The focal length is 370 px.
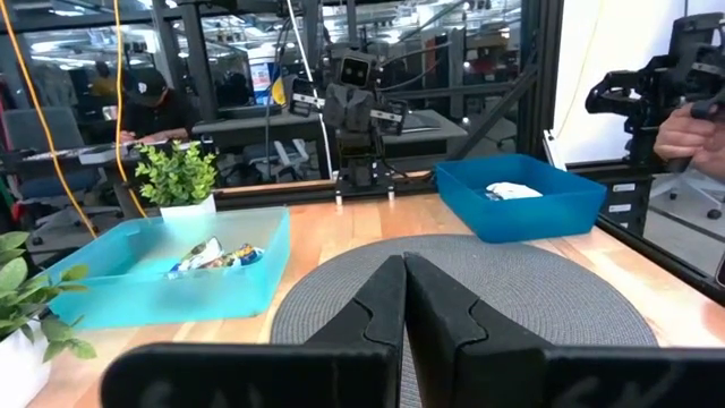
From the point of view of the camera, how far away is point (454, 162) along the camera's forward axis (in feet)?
2.414

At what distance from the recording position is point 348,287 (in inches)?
17.94

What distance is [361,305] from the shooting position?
2.83 inches

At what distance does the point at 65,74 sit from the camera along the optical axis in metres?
3.268

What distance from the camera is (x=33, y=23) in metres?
3.136

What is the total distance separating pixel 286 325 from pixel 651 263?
17.70 inches

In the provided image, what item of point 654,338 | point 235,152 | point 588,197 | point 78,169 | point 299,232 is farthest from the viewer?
point 78,169

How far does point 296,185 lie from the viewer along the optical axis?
0.901 metres

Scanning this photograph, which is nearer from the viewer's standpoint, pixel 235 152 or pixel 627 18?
pixel 627 18

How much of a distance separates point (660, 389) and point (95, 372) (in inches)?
17.89

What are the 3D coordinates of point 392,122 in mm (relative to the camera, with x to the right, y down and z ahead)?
(43, -138, 600)

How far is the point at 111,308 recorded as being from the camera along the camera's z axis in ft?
1.337

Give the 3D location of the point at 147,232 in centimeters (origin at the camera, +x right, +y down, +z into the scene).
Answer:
(-34.2, 4.0, 57.2)

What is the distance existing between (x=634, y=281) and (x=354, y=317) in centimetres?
47.4

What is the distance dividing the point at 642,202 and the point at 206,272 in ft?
2.764

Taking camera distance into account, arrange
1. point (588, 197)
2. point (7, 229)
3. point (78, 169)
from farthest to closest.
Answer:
point (7, 229) > point (78, 169) > point (588, 197)

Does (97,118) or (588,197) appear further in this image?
(97,118)

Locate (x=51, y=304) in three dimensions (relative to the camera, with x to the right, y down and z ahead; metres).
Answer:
(-0.350, 0.108, 0.404)

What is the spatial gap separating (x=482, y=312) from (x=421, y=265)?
0.090 ft

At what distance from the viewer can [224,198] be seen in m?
0.811

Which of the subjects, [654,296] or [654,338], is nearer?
[654,338]

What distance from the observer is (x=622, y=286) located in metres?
0.410

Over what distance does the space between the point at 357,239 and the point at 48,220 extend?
4063 millimetres
